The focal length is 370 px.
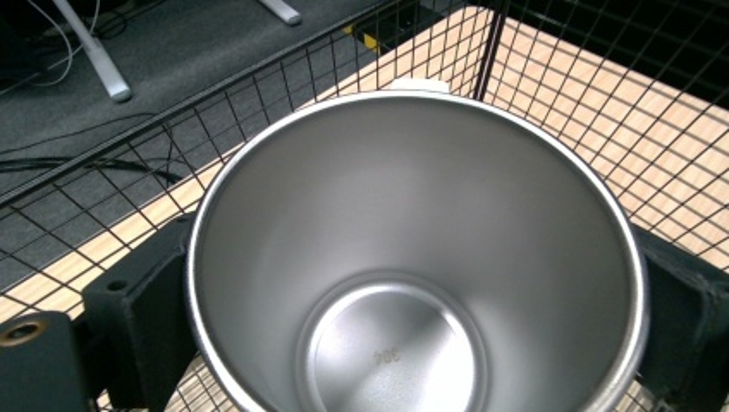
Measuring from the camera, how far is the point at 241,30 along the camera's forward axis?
5.431 feet

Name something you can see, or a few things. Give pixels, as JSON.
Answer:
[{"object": "cup", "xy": [413, 258]}]

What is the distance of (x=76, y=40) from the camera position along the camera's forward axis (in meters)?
1.667

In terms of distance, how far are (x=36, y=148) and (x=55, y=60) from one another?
52.8 centimetres

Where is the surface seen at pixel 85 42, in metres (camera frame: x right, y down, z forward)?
(-1.165, -0.686, 1.541)

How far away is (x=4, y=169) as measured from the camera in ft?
4.092

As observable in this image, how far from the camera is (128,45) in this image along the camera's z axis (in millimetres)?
1636

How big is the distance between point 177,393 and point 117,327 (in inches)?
7.90

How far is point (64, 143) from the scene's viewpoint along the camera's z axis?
130.6 centimetres

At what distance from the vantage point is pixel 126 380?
0.208ft

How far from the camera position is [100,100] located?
1427mm

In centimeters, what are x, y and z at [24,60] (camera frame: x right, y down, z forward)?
(-130.5, -56.0, 142.5)

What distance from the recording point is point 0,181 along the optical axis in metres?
1.225

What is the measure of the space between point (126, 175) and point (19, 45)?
73.0cm
